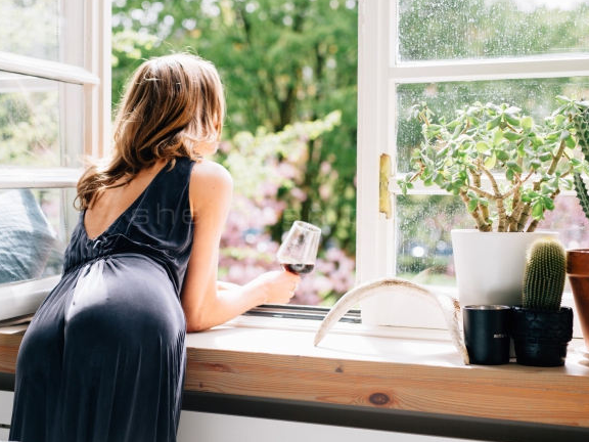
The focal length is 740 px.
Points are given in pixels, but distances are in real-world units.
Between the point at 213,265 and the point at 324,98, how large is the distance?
4452 mm

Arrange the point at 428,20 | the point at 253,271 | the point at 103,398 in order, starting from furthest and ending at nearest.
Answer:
the point at 253,271, the point at 428,20, the point at 103,398

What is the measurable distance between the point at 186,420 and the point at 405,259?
673 mm

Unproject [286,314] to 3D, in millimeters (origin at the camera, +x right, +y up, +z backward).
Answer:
(-22, -264, -2087)

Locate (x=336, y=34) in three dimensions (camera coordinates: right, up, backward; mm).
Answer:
(336, 1483, -5886)

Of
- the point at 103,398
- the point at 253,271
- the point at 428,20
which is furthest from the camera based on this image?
the point at 253,271

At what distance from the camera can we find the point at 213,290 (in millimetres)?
1801

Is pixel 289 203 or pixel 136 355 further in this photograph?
pixel 289 203

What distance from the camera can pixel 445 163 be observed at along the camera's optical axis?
1.63 metres

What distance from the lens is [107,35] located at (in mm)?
2146

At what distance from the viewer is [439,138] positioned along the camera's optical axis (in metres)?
1.75

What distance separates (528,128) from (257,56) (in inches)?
186

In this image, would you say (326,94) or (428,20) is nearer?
(428,20)

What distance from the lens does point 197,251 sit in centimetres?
176

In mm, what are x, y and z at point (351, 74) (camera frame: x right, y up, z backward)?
(455, 1178, -5949)

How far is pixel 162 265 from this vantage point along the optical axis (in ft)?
5.52

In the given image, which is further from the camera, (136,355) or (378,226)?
(378,226)

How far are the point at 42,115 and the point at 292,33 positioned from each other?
4.19 meters

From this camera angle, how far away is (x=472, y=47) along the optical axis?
5.99ft

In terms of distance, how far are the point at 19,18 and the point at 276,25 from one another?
4.41 meters

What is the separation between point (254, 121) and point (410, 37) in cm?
442

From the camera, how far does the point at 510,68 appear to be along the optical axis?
1.78 m

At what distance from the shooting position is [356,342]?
70.0 inches
